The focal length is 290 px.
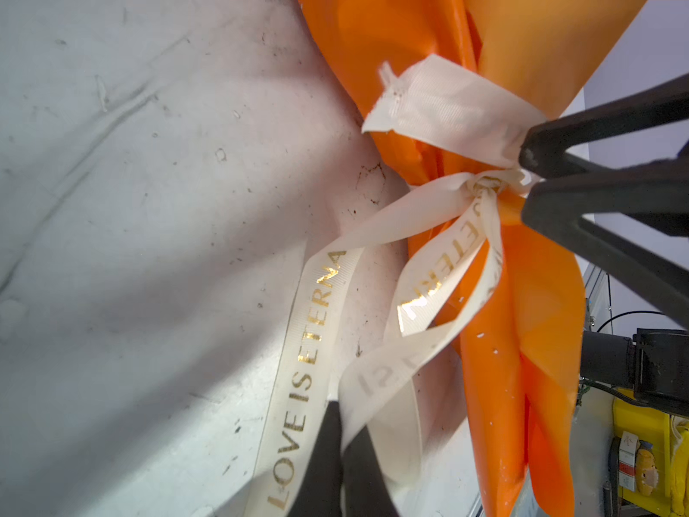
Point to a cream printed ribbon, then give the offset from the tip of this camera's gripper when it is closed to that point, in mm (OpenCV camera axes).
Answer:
[315, 314], offset (-14, -24, 45)

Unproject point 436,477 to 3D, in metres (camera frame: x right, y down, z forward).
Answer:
(0.067, 0.148, 0.212)

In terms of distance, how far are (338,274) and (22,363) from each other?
0.357ft

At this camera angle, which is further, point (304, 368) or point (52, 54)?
point (304, 368)

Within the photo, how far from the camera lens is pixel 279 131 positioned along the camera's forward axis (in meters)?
0.13

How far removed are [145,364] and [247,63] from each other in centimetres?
11.2

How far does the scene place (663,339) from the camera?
352 mm

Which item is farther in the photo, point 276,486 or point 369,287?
point 369,287

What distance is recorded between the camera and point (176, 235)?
0.10m

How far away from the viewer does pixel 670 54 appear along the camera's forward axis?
0.46m

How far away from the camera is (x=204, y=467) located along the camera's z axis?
11.2 cm

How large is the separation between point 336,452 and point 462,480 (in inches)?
8.76

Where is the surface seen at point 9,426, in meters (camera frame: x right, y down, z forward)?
(-0.090, 0.043, 0.080)

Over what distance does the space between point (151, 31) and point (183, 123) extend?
1.10 inches

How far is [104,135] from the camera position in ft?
0.29

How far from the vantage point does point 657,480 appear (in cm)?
57.1

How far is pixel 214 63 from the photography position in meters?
0.11

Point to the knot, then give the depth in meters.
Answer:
(489,183), 0.119 meters

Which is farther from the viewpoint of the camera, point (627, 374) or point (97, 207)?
point (627, 374)
